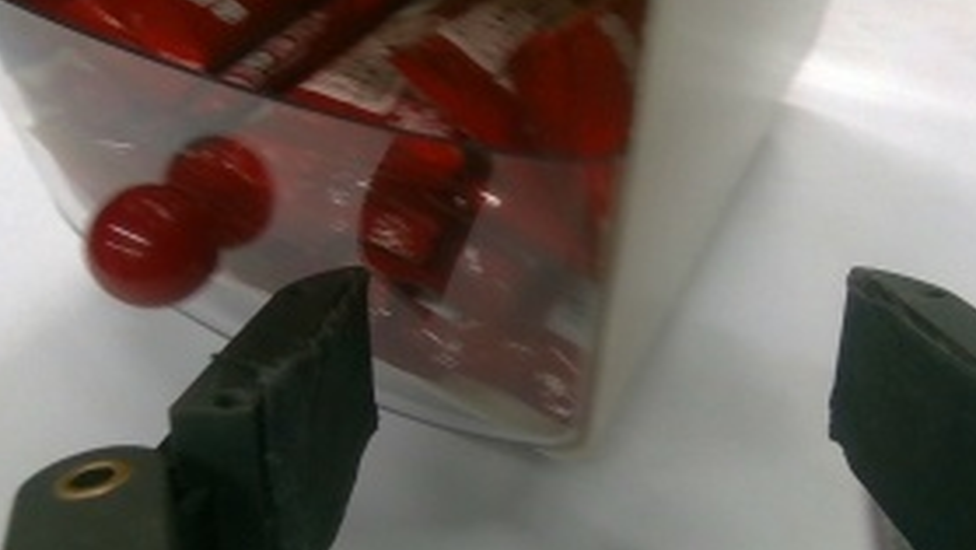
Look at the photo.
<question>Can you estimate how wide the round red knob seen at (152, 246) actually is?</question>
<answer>Approximately 0.6 inches.</answer>
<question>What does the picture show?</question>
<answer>A gripper's two dark jaws are in front of a clear-fronted container with red packets inside and a shiny red ball-shaped knob on its front, on a white surface.</answer>
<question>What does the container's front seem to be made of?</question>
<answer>It seems to be made of clear plastic.</answer>
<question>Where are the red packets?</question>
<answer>Inside the clear-fronted container</answer>
